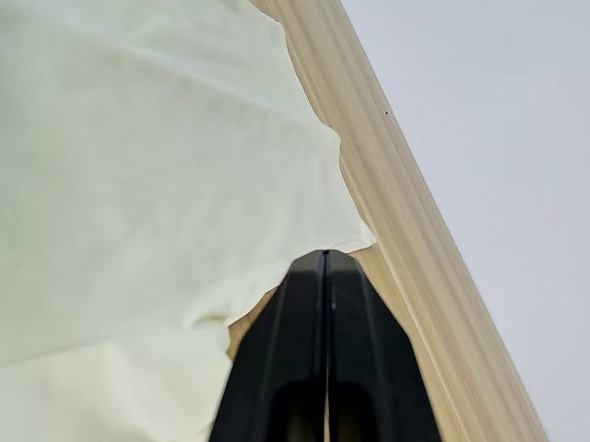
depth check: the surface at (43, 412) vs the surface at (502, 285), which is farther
the surface at (502, 285)
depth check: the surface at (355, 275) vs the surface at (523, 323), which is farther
the surface at (523, 323)
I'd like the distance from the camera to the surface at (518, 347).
49.3 centimetres
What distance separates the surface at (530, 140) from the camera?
44.0 centimetres
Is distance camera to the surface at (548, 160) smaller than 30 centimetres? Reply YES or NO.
NO
